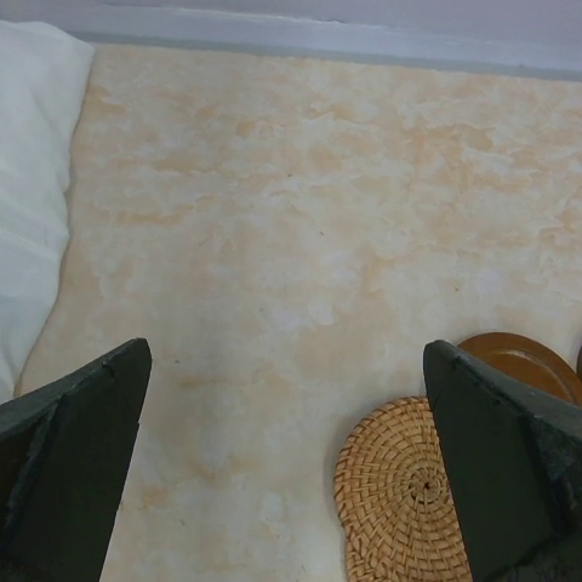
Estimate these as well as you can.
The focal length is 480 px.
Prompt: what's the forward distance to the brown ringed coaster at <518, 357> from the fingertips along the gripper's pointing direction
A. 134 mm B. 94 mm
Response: B

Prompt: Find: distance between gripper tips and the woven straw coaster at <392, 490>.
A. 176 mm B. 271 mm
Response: A

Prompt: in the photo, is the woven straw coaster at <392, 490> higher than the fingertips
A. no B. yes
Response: A

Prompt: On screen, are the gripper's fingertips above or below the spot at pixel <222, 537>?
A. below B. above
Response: B

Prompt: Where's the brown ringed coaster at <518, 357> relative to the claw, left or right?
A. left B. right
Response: B

